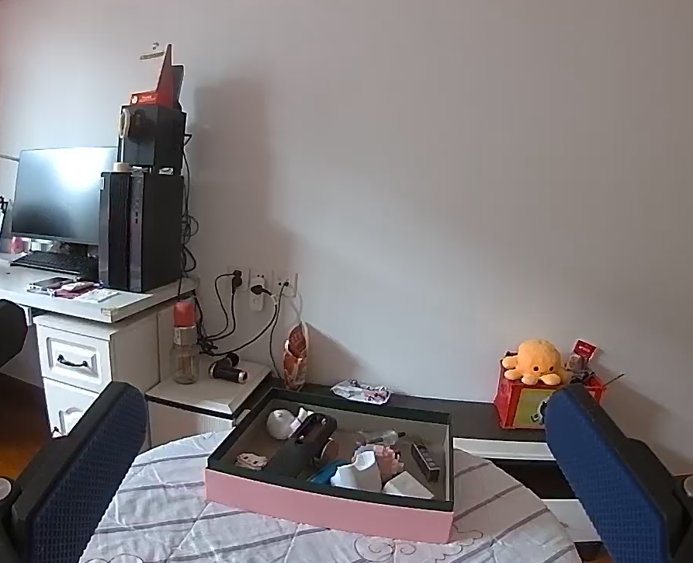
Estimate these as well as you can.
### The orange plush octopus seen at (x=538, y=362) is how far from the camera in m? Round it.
I'd say 1.4 m.

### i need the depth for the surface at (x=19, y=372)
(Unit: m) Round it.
It's about 1.9 m away.

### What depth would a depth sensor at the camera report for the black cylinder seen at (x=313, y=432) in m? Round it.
About 0.6 m from the camera.

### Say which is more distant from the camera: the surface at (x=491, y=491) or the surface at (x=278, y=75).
The surface at (x=278, y=75) sits farther back.

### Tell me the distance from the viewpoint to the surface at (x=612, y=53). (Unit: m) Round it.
Maybe 1.4 m.

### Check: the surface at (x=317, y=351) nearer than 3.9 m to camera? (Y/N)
Y.

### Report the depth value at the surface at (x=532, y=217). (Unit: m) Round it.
About 1.5 m.

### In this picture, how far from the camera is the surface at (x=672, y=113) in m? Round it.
I'd estimate 1.4 m.

